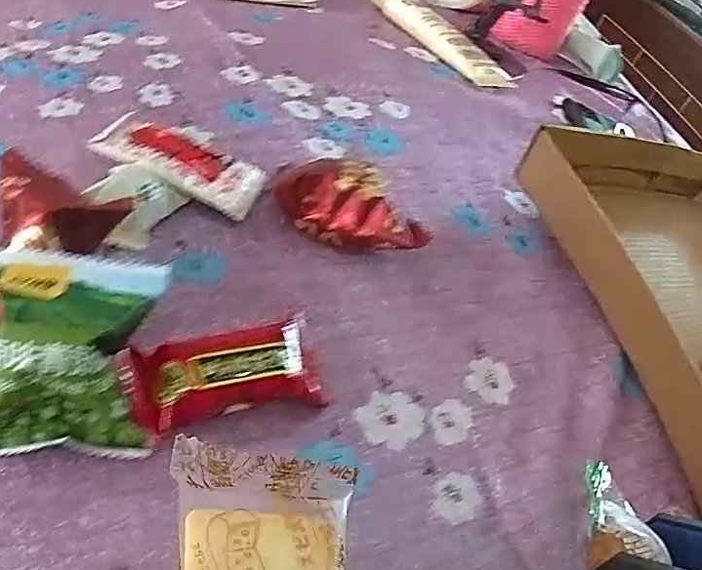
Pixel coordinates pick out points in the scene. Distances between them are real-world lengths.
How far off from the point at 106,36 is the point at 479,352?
0.28m

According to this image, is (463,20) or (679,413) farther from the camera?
(463,20)

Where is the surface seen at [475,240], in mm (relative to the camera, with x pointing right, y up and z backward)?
(62, 24, -295)

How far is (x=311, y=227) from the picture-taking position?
248 millimetres

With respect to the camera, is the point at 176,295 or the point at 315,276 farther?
the point at 315,276

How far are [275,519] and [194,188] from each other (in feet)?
0.51

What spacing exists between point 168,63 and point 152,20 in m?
0.07

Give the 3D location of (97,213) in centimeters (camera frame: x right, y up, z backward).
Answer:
(-7.7, 2.6, -17.6)

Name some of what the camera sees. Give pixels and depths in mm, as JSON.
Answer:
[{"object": "green pea packet", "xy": [56, 364], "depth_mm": 139}, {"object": "crinkled red packet", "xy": [349, 208], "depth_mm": 240}, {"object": "dark red foil packet", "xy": [41, 198], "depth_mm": 171}, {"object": "cardboard tray", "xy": [588, 198], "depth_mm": 278}, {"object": "red bar packet", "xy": [231, 374], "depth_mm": 174}, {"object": "red-and-white packet", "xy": [183, 164], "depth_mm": 244}]

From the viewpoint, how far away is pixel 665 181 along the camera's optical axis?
384mm

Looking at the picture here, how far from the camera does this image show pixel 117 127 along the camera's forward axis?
247mm

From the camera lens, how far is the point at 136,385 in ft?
0.53

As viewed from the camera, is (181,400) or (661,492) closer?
(181,400)

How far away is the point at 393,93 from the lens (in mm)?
380

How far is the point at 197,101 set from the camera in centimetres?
30.1

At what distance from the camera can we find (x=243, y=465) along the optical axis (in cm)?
12.9

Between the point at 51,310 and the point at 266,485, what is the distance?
0.07 metres

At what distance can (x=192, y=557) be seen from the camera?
0.11m
